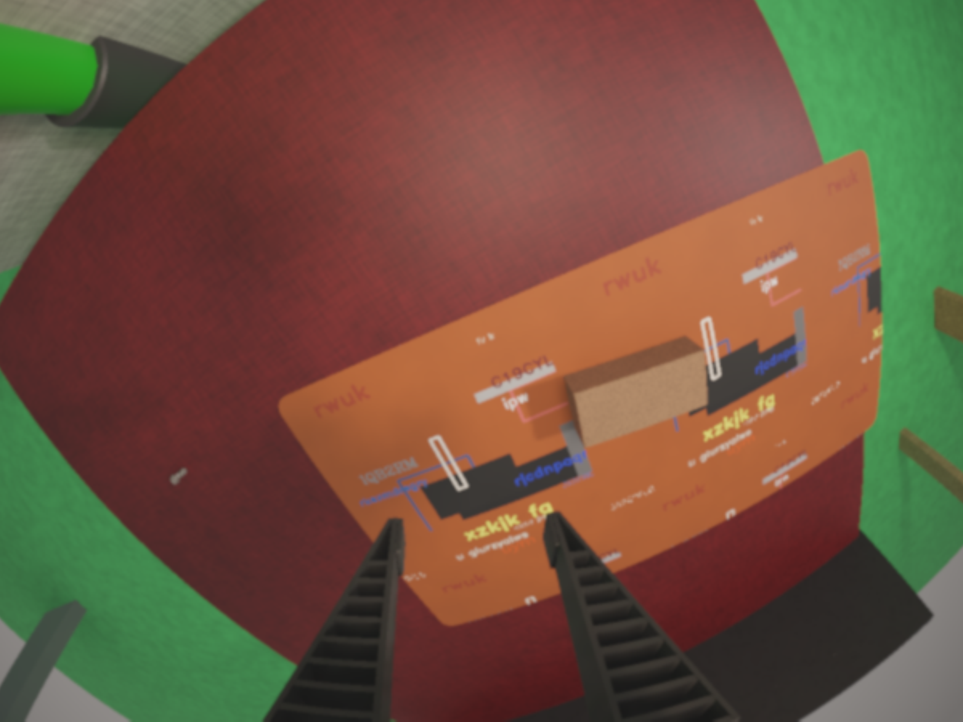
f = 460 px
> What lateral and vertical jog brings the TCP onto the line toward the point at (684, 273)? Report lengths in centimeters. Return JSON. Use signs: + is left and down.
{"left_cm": -19.4, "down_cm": -3.6}
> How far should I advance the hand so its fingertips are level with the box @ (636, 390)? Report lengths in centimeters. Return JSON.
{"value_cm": 18.9}
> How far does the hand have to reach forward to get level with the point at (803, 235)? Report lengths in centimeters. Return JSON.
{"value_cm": 22.6}
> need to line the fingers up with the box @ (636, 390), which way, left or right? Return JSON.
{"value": "right"}
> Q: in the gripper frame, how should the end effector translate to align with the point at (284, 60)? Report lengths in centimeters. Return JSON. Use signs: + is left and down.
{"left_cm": 12.4, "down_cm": -20.1}
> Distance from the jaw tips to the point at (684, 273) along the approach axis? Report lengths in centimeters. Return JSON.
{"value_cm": 22.5}
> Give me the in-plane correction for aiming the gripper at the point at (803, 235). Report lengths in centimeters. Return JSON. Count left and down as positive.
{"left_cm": -33.0, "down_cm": -8.0}
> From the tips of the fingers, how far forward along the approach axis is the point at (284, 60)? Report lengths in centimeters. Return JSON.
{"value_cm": 22.9}
